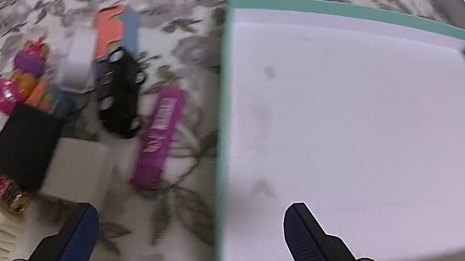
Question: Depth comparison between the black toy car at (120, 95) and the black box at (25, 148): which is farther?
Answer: The black toy car.

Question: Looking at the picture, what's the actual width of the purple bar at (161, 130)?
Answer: 23 mm.

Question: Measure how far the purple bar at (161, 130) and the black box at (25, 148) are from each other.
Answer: 93 mm.

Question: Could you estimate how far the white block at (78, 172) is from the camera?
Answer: 176 mm.

